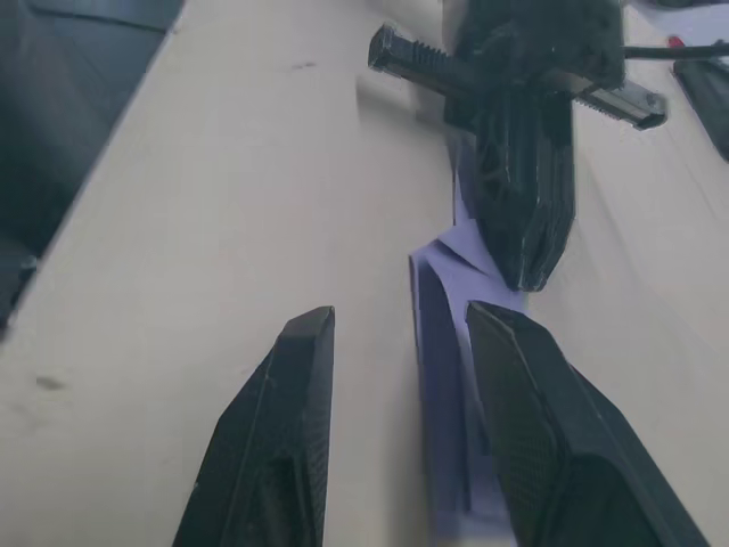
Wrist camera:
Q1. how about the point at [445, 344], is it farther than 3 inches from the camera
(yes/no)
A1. yes

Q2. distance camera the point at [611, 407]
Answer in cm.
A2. 6.4 centimetres

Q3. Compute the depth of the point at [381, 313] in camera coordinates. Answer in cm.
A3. 13.3 centimetres

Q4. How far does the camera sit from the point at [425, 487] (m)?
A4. 0.113 metres

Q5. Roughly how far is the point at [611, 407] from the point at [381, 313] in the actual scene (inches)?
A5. 3.0 inches

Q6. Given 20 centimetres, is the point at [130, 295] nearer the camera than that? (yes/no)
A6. yes

